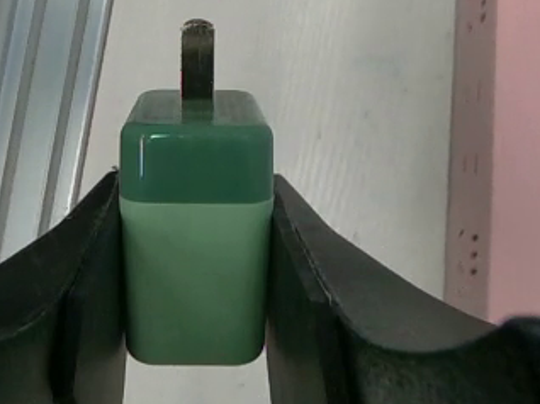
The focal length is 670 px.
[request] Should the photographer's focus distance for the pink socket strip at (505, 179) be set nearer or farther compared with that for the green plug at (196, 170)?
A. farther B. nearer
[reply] A. farther
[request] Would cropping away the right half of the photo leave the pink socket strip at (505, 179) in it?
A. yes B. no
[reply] B. no
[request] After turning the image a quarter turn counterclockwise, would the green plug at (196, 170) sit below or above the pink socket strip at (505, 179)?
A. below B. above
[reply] A. below
